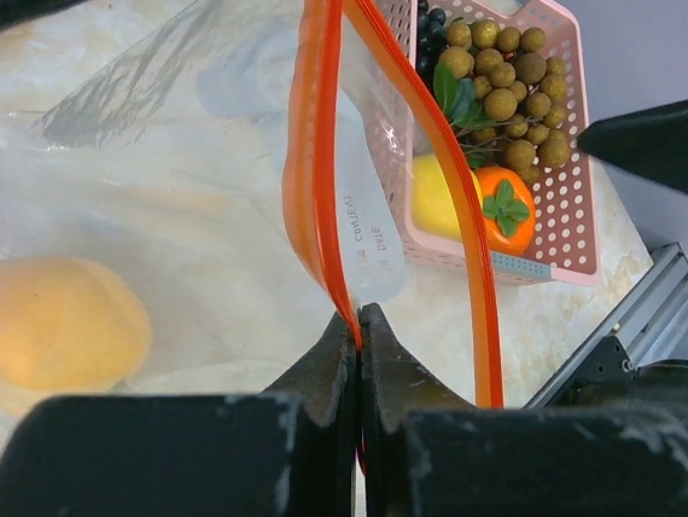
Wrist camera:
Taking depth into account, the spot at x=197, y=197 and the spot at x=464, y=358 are 26.6 cm apart.
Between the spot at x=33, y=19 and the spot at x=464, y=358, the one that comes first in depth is the spot at x=33, y=19.
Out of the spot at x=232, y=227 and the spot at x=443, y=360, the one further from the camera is the spot at x=443, y=360.
